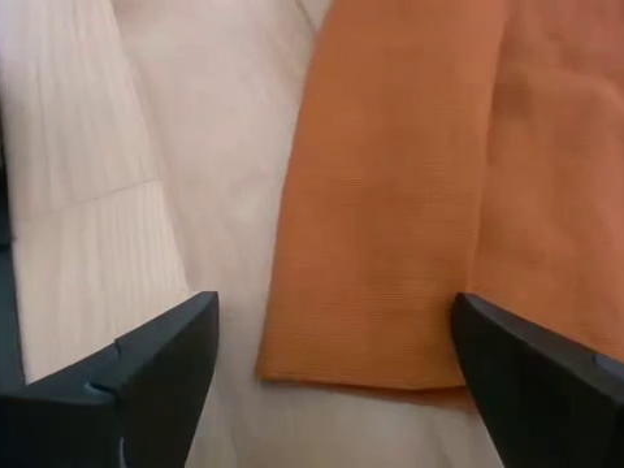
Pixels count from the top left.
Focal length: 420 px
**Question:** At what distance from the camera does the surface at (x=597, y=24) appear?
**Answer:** 6.1 inches.

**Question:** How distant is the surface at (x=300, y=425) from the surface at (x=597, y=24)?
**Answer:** 6.8 inches.

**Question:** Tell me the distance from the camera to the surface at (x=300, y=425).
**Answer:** 3.9 inches.

